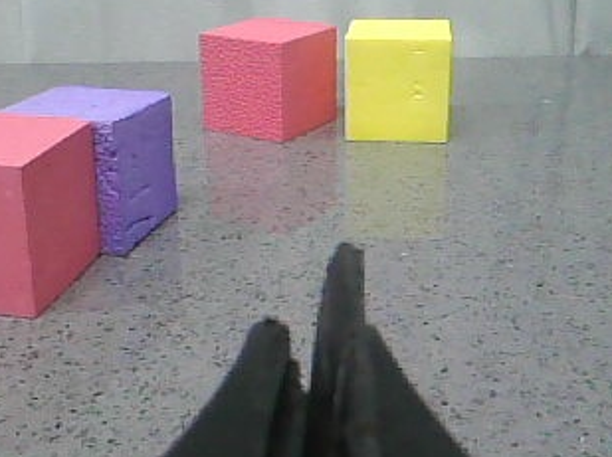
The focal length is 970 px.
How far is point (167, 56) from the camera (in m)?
0.78
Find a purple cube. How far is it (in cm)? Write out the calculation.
Position in the image: (135, 177)
Edges: (72, 85), (167, 217)
Span in the image = √((167 - 72)² + (217 - 85)²) = 163 px
True span ≈ 7.6 cm
Distance = focal length · true span / span in the image = 970 · 7.6 / 163 = 45.2 cm
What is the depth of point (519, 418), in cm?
29.9
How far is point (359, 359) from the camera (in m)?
0.10
